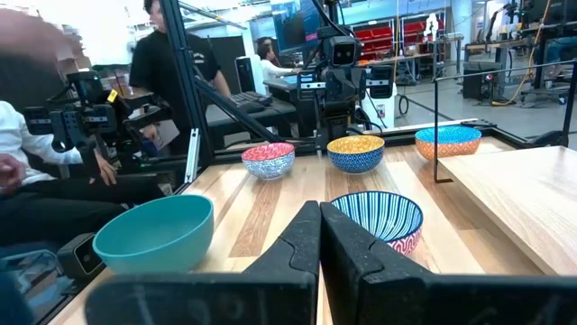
Compute the depth of the patterned bowl near <379, 219> in camera coordinates. Reply in plain English.
Answer: Looks like 397 mm.
Compute the depth of pixel <545, 230> in camera coordinates. Reply in plain English.
Answer: Looks like 299 mm.
Compute the depth of pixel <386, 152> in camera coordinates. Reply in plain English.
Answer: Looks like 701 mm.
Compute the depth of pixel <459, 53> in camera coordinates. Reply in plain English.
Answer: Looks like 3627 mm.
Compute the depth of pixel <502, 41> in camera coordinates. Reply in plain English.
Answer: Looks like 3482 mm.
Compute the depth of pixel <483, 241> in camera coordinates. Reply in plain English.
Answer: Looks like 362 mm.
Order pixel <282, 118> and pixel <431, 269> by distance to the camera: which is closest? Reply in plain English.
Answer: Looks like pixel <431, 269>.
For the log: distance between pixel <431, 269> and pixel <502, 41>? Reply in plain English.
Answer: It's about 4248 mm.
